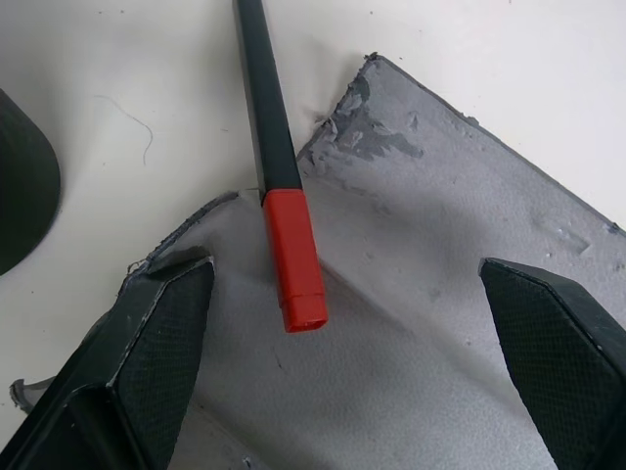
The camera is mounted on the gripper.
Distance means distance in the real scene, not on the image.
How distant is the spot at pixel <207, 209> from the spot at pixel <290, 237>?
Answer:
1.3 inches
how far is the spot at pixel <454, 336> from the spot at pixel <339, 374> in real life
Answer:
1.4 inches
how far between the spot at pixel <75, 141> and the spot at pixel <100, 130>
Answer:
0.3 inches
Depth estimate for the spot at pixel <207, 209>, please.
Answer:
4.3 inches
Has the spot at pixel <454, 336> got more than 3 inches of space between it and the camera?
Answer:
Yes
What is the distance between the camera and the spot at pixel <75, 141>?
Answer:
4.7 inches
